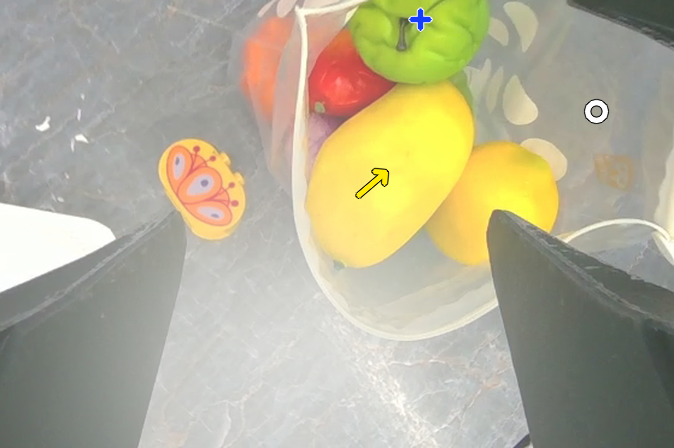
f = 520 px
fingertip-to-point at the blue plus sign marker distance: 12.5 centimetres.
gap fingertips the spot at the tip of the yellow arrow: 9.3 centimetres.
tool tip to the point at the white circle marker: 16.0 centimetres.
